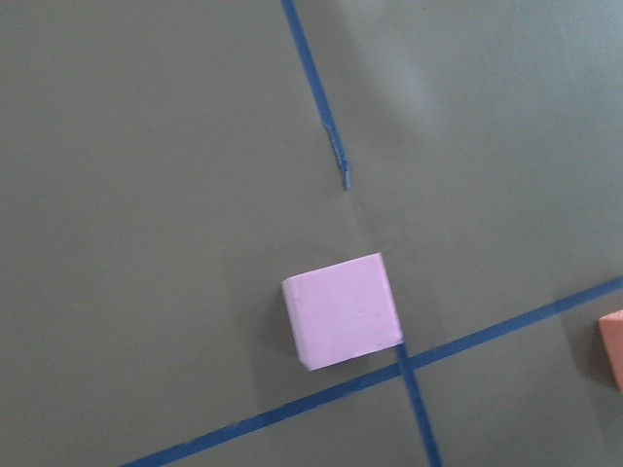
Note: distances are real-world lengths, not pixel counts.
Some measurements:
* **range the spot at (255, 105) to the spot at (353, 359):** 226 mm.
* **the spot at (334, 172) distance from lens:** 384 mm.
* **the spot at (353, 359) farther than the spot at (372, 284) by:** 48 mm.
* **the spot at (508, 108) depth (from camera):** 415 mm.
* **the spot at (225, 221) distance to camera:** 365 mm.
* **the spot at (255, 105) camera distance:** 387 mm.
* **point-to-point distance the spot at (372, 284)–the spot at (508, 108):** 231 mm.
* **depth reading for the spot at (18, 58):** 371 mm.
